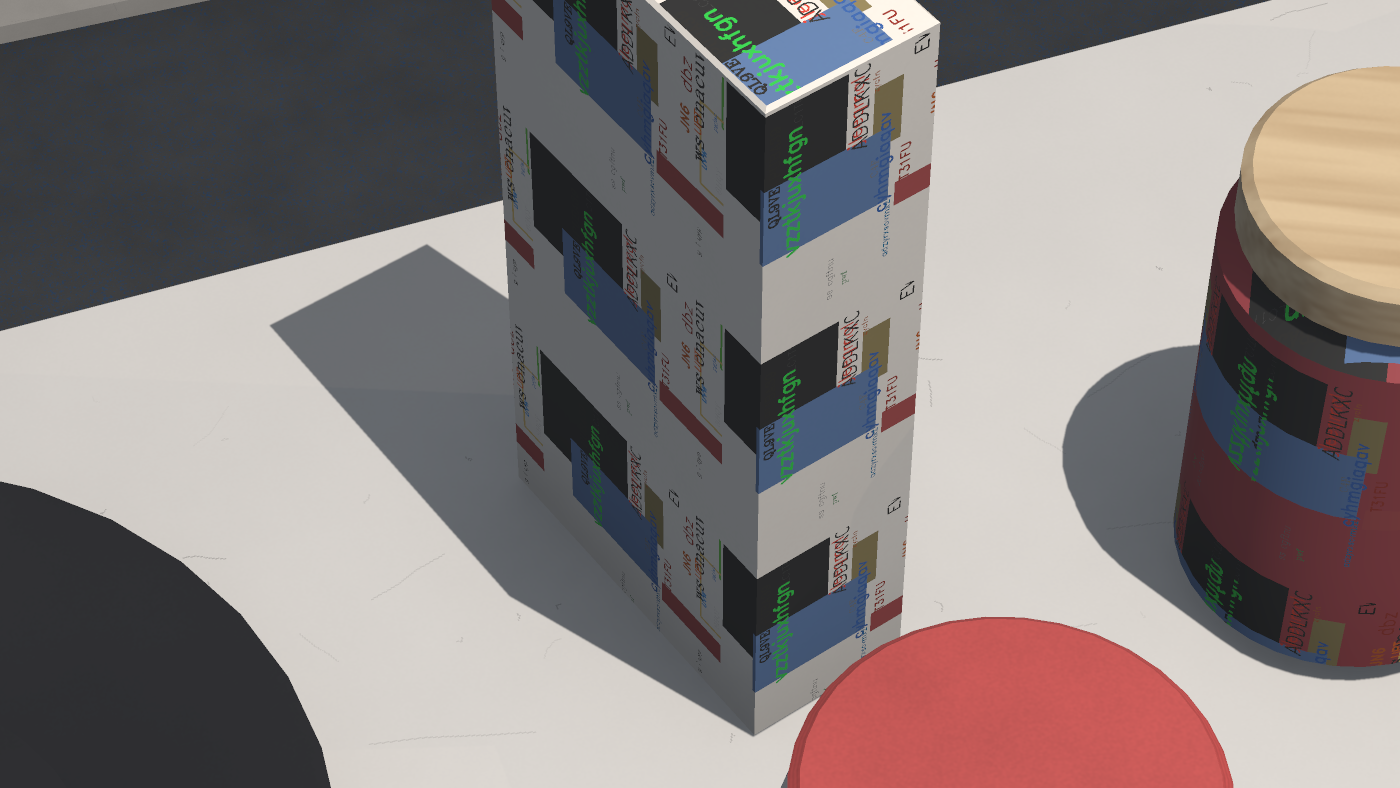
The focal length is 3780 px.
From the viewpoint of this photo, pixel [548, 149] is 70 cm away.
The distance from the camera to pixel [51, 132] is 213 cm.
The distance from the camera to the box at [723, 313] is 67 cm.
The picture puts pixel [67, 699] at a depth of 75 cm.
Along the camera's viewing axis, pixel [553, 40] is 68 cm out.
